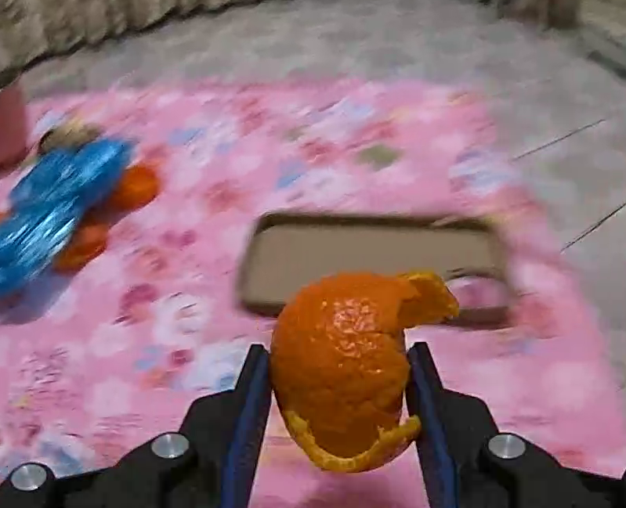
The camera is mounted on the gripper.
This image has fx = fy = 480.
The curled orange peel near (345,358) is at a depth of 10.3 cm.
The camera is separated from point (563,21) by 207.5 cm.
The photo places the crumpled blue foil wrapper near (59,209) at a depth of 27.5 cm.
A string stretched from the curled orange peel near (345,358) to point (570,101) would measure 170.2 cm.
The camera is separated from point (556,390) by 20.5 cm.
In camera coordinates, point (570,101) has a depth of 144.9 cm.
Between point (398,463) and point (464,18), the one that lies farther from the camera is point (464,18).
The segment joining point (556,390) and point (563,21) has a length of 256.2 cm.
